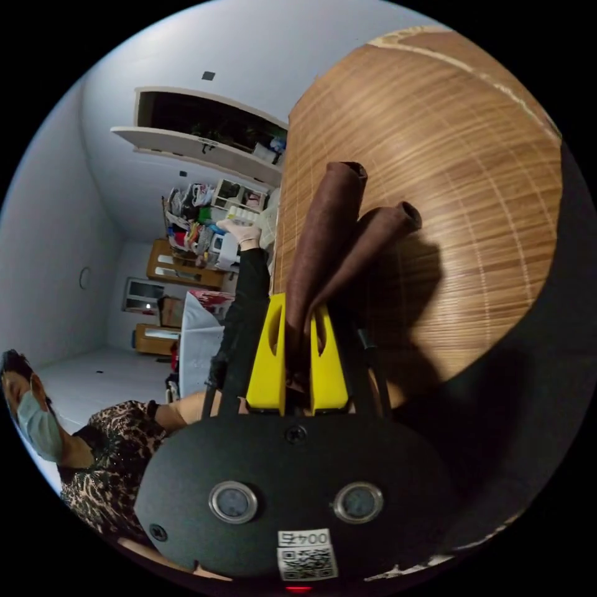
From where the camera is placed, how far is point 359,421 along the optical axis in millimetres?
47

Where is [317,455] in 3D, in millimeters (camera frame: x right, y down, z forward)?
(5, 45, 39)

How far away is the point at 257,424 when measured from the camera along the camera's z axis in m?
0.047

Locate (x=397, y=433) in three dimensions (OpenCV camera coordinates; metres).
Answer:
(0.033, 0.045, 0.043)

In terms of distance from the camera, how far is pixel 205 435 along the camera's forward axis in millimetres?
42

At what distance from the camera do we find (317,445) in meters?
0.041

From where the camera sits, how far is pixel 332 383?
2.63 inches

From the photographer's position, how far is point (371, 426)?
4.6cm

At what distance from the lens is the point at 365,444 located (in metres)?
0.041

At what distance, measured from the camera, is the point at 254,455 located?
0.038 m

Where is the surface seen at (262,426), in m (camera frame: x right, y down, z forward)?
(-0.012, 0.039, 0.046)

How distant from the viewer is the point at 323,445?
41 millimetres
